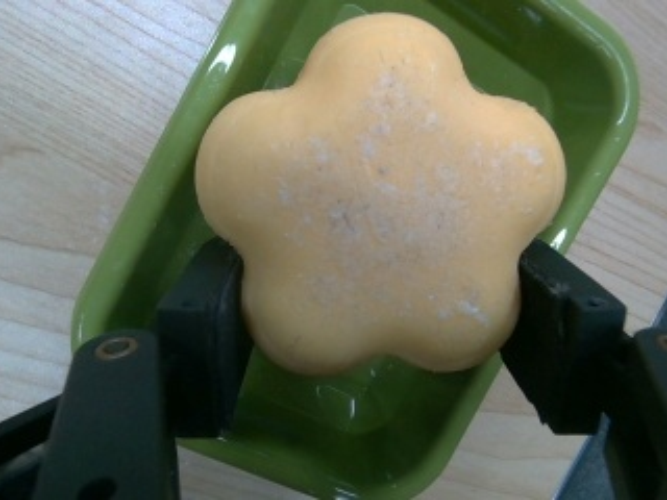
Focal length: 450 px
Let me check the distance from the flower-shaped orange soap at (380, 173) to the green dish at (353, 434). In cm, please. Roughly 8.8 centimetres.
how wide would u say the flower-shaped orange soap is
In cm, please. Roughly 5.8 centimetres.
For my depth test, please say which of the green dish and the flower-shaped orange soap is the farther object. The green dish.
